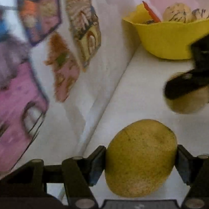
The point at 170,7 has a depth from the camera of 27 cm.
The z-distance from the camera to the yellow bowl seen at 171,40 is 30 cm.
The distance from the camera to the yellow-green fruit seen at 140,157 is 12 cm.
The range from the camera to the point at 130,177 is 12 cm.
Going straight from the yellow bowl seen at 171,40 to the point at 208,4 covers 14 cm.
